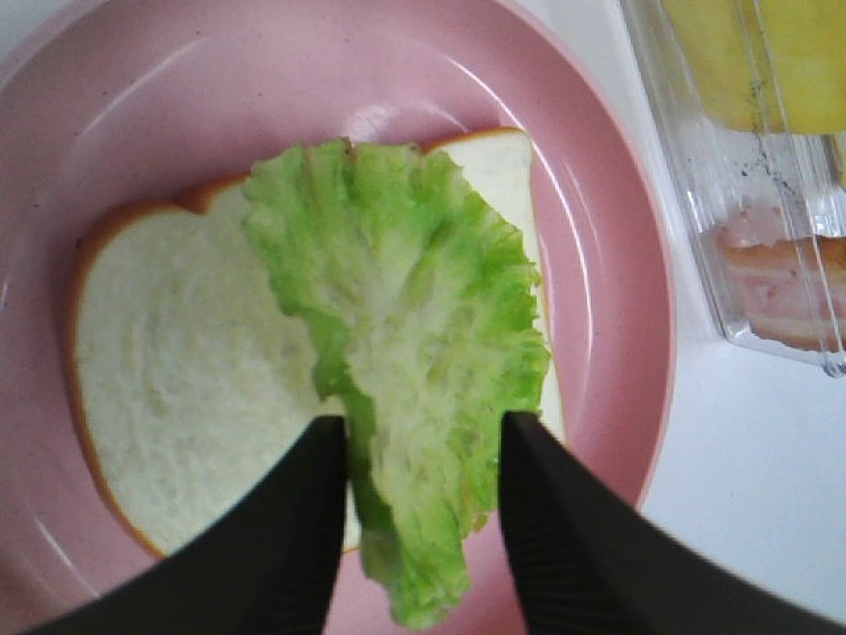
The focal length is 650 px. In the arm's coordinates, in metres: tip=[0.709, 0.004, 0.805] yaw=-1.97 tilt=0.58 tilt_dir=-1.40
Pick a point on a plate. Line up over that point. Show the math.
Plate: at (134, 99)
Spot straight below the gripper: (327, 405)
Error right in the picture ≈ -0.040 m
Error up in the picture ≈ 0.072 m
Picture right, in the arm's axes = (cos(yaw), sin(yaw)) = (cos(-1.97), sin(-1.97)) = (-0.389, -0.921)
Picture up, in the arm's axes = (-sin(yaw), cos(yaw)) = (0.921, -0.389)
Move = error right × picture right + error up × picture up = -0.040 × (-0.389, -0.921) + 0.072 × (0.921, -0.389) = (0.082, 0.009) m
Target = tip + move = (0.709, 0.004) + (0.082, 0.009) = (0.791, 0.013) m
Length of the move = √(0.082² + 0.009²) = 0.082 m
Lined up already (within 0.02 m)? 0.082 ≥ 0.02, so no
